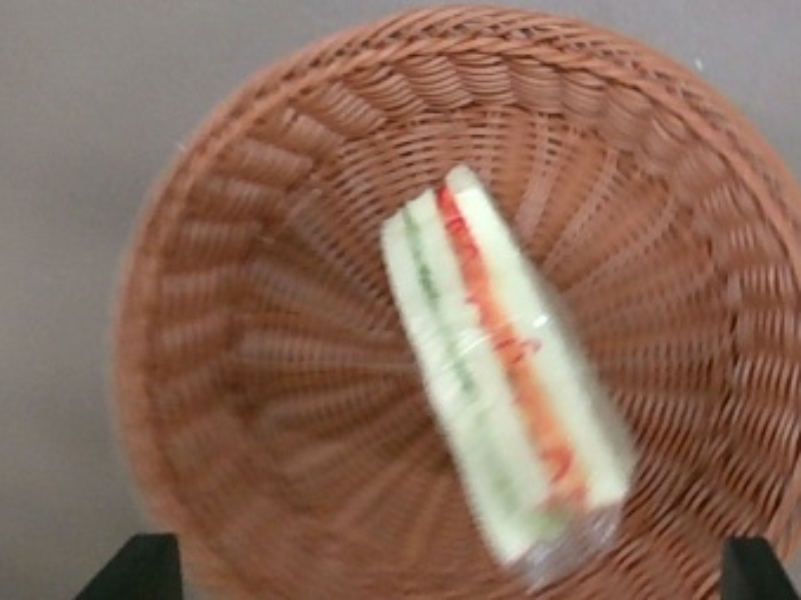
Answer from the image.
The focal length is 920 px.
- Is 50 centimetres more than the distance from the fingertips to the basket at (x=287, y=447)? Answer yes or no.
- yes
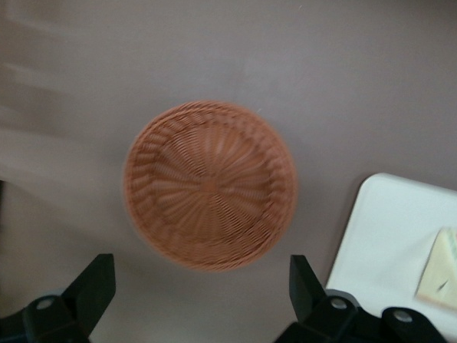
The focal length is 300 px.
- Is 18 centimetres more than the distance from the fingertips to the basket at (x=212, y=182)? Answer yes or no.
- no
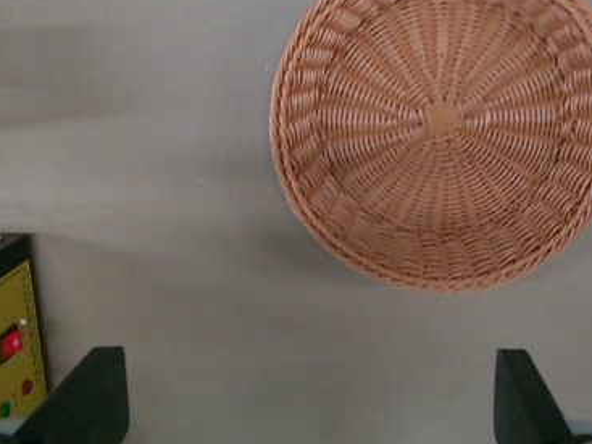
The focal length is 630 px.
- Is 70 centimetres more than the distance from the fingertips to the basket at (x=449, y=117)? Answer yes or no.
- yes
